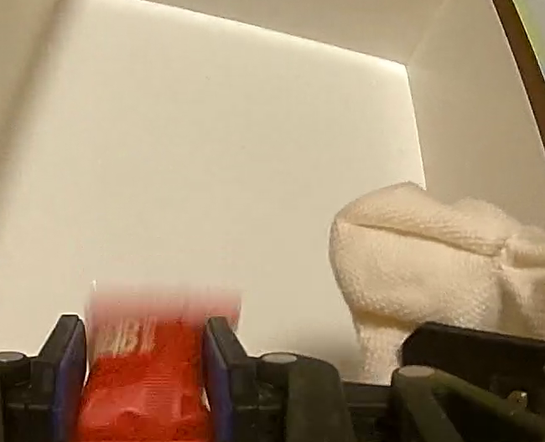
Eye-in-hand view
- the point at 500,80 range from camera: 29.6 cm
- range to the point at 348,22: 38.8 cm
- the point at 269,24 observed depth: 39.2 cm
